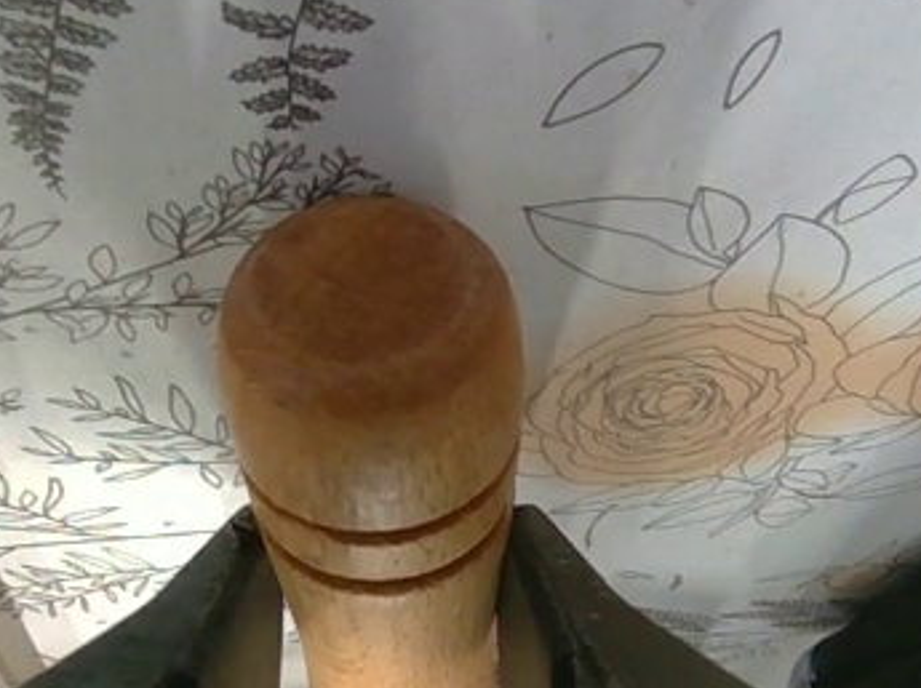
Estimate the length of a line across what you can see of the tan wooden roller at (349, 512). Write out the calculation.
Physical span: about 2.5 cm
Endpoints: (257, 512), (505, 512)
Span in pixels = 505 - 257 = 248 px
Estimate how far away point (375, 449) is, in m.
0.10
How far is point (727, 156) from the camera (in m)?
0.11
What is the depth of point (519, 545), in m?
0.12
